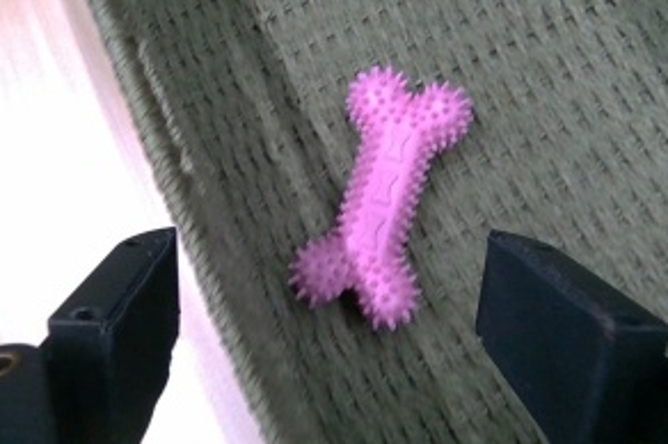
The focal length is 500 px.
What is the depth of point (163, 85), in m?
0.161
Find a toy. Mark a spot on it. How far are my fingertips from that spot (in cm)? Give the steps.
Where the fingertips would meet: at (319, 262), depth: about 11.2 cm
Toy: at (383, 209), depth: about 22.0 cm
Ahead = object depth - fingertip depth = 22.0 - 11.2 = 10.8 cm
Right of the fingertips: about 3.7 cm
Down from the fingertips: about -1.5 cm
Total distance = sqrt(ahead^2 + right^2 + down^2) = sqrt(10.8^2 + 3.7^2 + (-1.5)^2) = 11.5 cm
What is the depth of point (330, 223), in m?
0.250
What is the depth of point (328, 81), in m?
0.265
